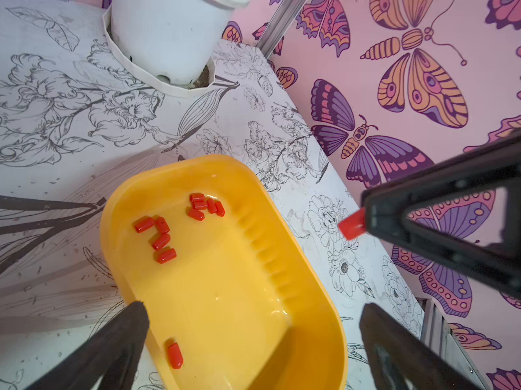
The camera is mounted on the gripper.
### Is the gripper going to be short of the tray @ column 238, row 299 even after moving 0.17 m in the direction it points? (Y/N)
N.

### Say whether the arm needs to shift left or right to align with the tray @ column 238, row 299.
Left.

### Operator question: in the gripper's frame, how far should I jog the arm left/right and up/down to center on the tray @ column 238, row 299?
Left 0.019 m; down 0.128 m.

